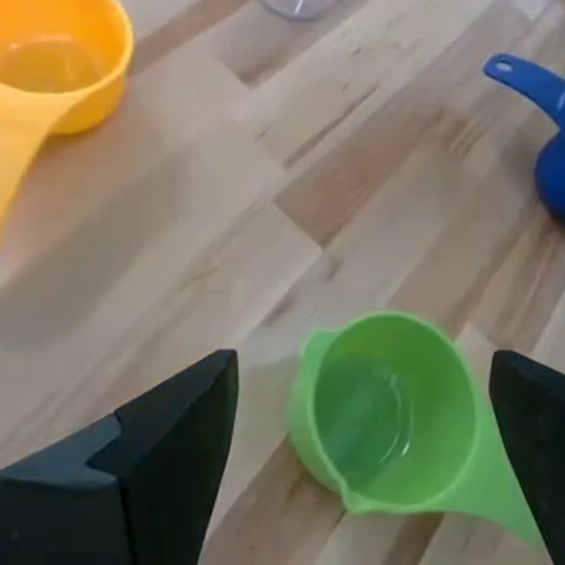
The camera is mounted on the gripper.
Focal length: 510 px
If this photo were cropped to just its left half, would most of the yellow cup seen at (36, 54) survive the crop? yes
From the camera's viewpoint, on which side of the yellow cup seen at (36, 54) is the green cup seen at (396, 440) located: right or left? right
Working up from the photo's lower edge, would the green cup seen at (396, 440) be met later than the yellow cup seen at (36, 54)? no
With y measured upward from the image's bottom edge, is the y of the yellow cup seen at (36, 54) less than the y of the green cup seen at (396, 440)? no
